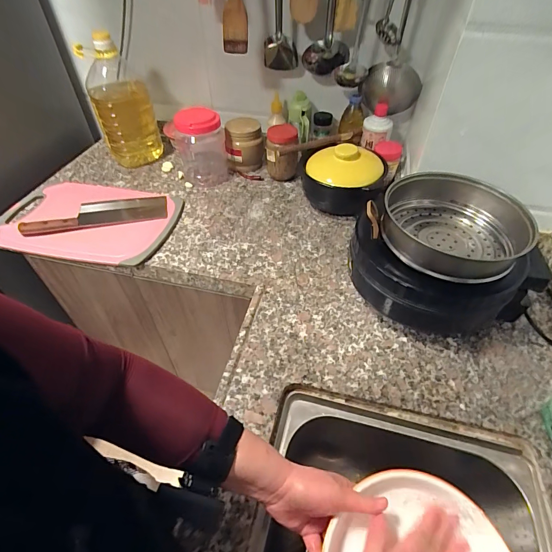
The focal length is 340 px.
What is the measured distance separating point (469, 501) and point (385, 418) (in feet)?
0.567

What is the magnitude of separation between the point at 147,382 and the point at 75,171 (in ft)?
3.034

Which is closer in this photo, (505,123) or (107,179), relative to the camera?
(505,123)

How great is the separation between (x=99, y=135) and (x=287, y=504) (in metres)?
1.306

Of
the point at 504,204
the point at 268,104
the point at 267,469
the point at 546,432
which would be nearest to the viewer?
the point at 267,469

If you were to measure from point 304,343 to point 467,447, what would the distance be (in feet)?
0.969

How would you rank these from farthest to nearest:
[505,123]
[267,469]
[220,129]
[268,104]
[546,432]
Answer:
1. [268,104]
2. [220,129]
3. [505,123]
4. [546,432]
5. [267,469]

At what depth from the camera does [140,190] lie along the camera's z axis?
0.931 meters

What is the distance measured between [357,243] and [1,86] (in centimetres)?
123.7

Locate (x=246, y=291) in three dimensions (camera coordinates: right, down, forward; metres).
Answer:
(-0.063, 0.033, 0.721)

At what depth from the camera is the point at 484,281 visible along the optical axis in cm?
52.8

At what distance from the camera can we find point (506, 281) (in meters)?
0.531

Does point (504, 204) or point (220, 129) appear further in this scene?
point (220, 129)

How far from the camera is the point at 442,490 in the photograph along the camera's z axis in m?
0.387

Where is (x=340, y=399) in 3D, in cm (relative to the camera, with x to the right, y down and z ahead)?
(10.6, 20.3, 55.4)

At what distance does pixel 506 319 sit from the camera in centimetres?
65.4

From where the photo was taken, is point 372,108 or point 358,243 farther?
point 372,108

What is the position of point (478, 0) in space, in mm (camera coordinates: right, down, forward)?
(303, -412, 507)

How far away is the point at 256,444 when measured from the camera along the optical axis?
0.371m

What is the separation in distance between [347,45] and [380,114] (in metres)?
0.190

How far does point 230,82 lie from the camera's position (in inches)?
38.32

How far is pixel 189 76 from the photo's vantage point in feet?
3.524

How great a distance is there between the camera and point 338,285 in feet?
2.318
